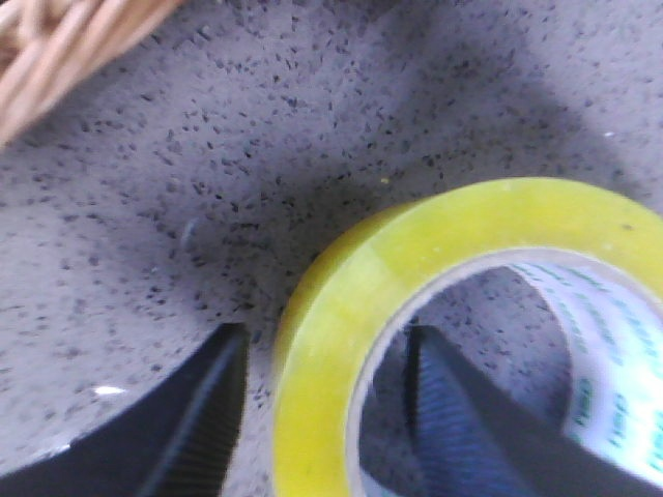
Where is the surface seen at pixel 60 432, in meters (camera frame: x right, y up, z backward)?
(-0.076, -0.056, -0.147)

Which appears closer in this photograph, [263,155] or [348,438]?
[348,438]

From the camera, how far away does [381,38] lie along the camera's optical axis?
153 mm

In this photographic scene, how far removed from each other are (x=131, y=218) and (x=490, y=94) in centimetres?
11.5

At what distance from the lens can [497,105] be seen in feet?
0.525

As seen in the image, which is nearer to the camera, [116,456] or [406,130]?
[116,456]

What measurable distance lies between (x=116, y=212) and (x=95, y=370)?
4.6 centimetres

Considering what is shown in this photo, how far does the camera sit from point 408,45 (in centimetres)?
15.4

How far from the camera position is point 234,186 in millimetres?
150

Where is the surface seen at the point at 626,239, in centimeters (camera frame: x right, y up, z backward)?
(6.2, -0.1, -10.7)

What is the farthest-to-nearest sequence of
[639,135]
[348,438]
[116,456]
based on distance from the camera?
[639,135], [348,438], [116,456]

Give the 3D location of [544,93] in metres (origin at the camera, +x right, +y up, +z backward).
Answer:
(0.068, 0.045, -0.162)

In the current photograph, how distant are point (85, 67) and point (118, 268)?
5.6 centimetres

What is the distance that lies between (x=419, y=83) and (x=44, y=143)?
0.110 m

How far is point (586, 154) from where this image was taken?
0.165m

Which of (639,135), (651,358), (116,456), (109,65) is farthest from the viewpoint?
(639,135)

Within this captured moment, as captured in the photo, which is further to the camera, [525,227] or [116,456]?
[525,227]

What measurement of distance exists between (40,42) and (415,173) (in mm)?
103

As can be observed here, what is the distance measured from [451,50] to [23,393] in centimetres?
16.0

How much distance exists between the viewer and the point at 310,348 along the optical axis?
0.325 feet

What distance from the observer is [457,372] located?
8.7 cm

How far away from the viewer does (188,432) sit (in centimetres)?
7.6

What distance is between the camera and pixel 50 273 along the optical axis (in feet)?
0.477
